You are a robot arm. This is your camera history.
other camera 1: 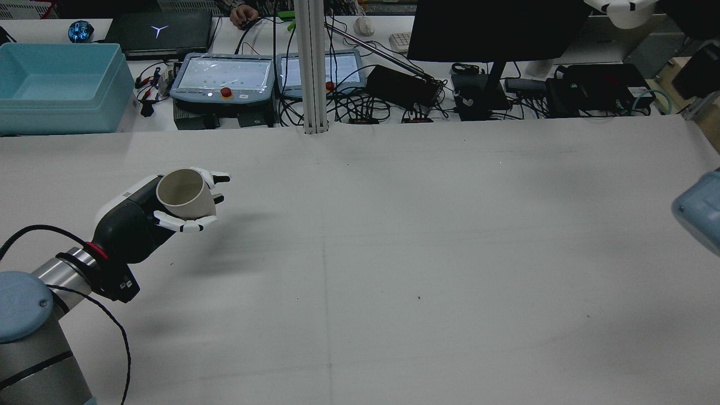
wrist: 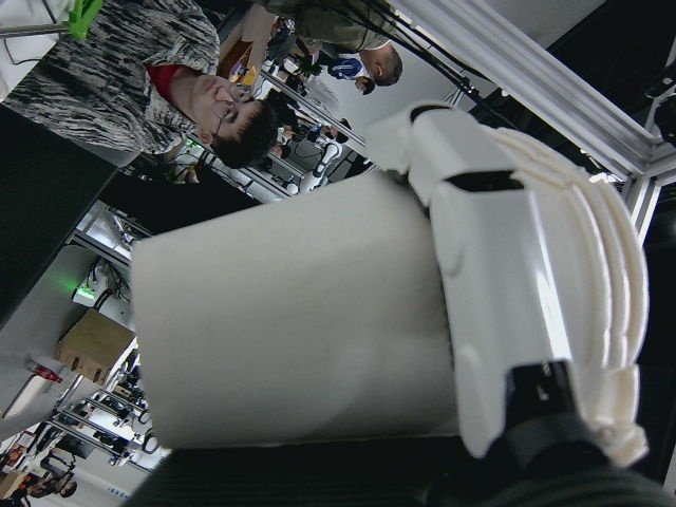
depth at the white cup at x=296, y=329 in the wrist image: 12.1 cm
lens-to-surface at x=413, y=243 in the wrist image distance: 12.0 cm
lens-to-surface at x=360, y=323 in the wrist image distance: 12.0 cm
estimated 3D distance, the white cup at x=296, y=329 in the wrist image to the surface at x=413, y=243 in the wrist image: 3.6 cm
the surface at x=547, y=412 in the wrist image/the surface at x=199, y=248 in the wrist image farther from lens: The surface at x=199, y=248 in the wrist image
